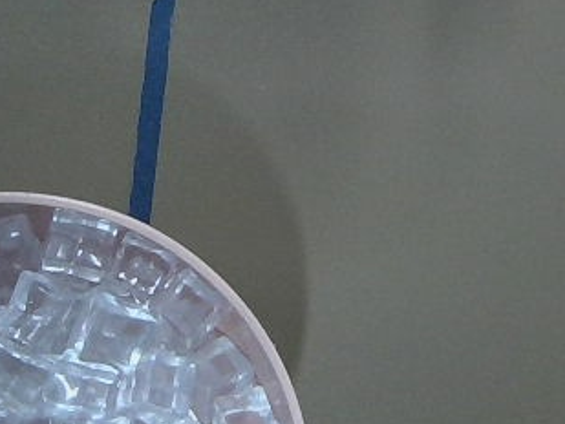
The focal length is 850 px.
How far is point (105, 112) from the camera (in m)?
0.371
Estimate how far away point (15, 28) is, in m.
0.368
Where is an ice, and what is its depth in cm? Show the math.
Pixel: (83, 242)
Edge pixels: (46, 238), (112, 254)
Size in the image = √((112 - 46)² + (254 - 238)²) = 68 px
True size ≈ 2.5 cm
Depth = focal length · true size / size in the image = 850 · 2.5 / 68 = 31.2 cm
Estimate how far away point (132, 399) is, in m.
0.314
